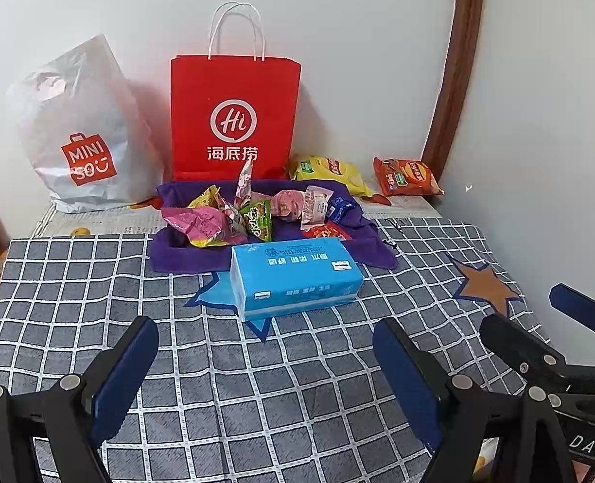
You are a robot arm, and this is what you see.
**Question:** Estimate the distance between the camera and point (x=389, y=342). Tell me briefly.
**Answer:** Point (x=389, y=342) lies at roughly 10.1 cm from the camera.

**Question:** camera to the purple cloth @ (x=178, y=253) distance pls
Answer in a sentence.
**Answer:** The image puts the purple cloth @ (x=178, y=253) at a depth of 38.2 cm.

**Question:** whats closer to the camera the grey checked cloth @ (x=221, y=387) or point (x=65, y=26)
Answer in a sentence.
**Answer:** In this photo, of the grey checked cloth @ (x=221, y=387) and point (x=65, y=26), the one closer to the camera is the grey checked cloth @ (x=221, y=387).

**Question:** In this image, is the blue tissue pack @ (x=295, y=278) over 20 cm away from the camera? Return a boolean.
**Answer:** True

